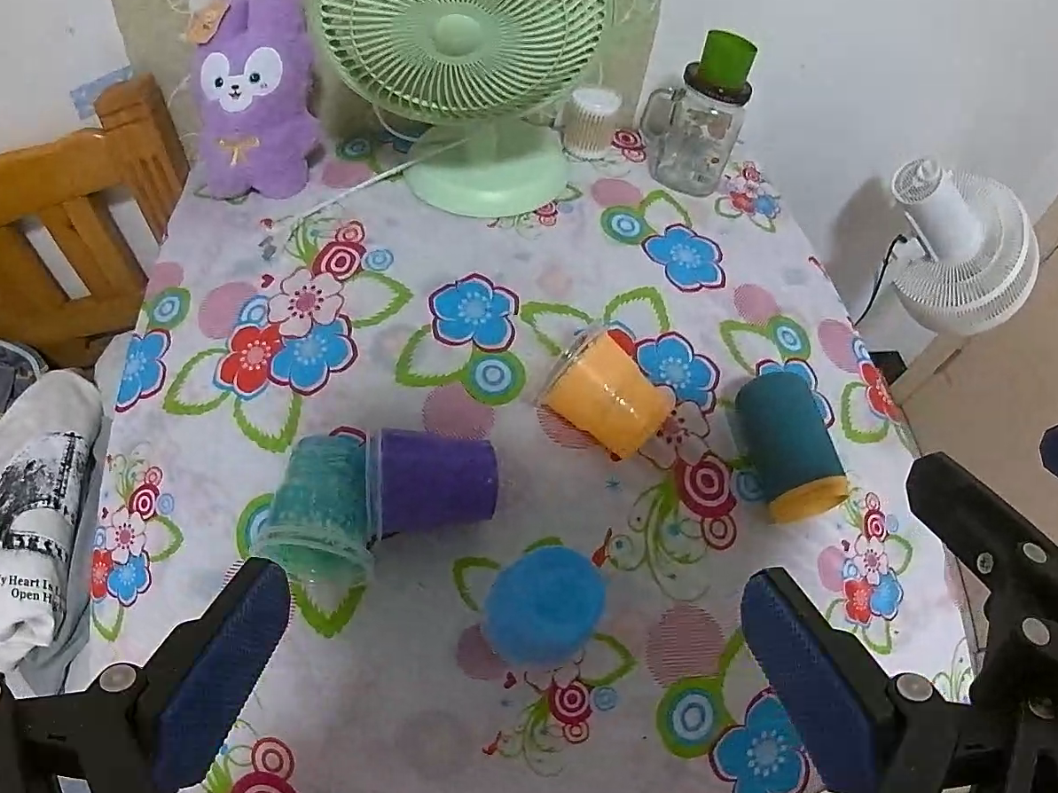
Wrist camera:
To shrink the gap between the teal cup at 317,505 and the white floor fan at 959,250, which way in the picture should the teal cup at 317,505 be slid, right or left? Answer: right
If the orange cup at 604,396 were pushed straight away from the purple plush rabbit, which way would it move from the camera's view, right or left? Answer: right
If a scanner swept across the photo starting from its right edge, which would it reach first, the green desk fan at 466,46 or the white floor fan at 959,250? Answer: the white floor fan
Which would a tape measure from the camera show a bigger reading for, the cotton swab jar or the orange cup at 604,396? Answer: the cotton swab jar
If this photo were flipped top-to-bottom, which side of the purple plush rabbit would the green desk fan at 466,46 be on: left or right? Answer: right
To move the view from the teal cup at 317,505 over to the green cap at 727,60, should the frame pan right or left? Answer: right
